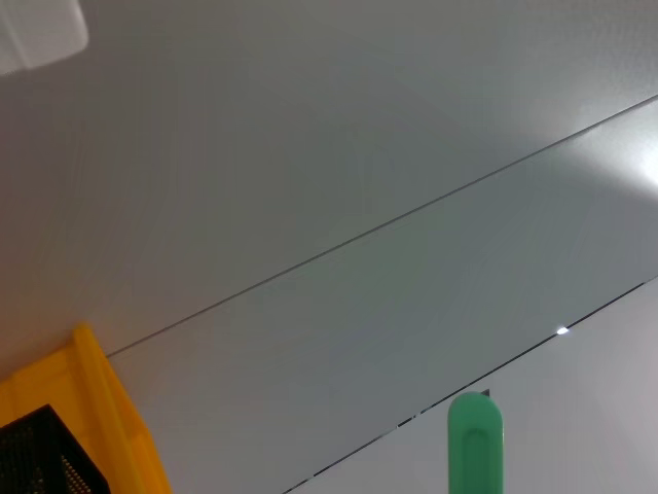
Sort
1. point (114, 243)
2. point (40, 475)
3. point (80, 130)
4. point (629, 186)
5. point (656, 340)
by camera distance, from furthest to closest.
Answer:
1. point (656, 340)
2. point (629, 186)
3. point (114, 243)
4. point (80, 130)
5. point (40, 475)

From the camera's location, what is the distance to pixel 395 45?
451mm

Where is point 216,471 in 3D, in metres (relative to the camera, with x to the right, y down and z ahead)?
(-0.118, 0.248, 0.702)

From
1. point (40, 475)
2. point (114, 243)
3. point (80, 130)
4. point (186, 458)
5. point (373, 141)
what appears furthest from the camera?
point (186, 458)

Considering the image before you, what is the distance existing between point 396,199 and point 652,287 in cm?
63.3

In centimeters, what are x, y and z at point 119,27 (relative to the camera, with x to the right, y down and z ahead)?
(-11.2, -12.3, 35.0)

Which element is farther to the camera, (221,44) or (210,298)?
(210,298)

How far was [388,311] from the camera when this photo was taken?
0.67 meters

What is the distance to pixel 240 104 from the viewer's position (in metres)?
0.42

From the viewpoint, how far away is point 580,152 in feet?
2.16

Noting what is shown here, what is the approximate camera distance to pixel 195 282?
0.50m

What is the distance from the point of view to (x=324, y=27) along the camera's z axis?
1.356 feet

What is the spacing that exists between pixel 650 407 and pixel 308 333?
54.7 centimetres

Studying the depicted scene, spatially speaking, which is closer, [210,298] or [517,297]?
[210,298]

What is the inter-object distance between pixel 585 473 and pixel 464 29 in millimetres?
624

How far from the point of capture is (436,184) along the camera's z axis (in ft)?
1.88

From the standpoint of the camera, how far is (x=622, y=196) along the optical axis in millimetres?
766

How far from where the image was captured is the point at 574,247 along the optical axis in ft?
2.59

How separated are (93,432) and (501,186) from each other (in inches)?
17.10

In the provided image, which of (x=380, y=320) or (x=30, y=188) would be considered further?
(x=380, y=320)

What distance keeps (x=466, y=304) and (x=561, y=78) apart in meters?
0.28

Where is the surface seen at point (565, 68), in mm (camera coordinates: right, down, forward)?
(215, -160, 558)

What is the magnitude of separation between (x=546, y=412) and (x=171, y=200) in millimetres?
662
